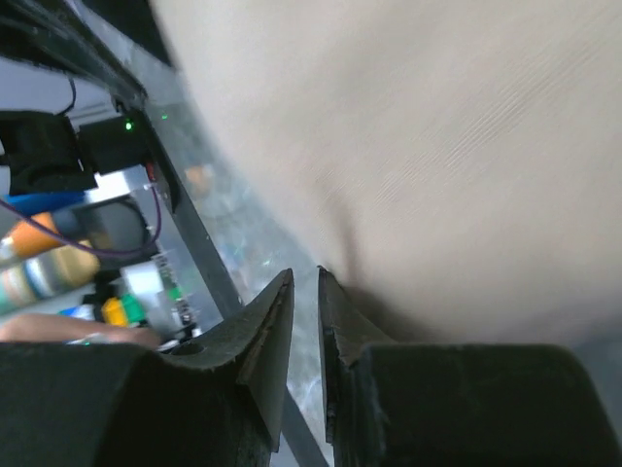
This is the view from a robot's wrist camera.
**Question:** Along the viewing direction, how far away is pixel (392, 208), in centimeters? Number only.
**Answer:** 10.8

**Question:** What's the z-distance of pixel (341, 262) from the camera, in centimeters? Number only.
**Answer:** 13.9

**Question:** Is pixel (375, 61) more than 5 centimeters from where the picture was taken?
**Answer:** Yes

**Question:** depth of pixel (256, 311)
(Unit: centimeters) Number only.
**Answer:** 10.1

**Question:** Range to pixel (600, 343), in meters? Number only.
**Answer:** 0.083

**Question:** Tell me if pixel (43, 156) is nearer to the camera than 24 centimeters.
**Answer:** No

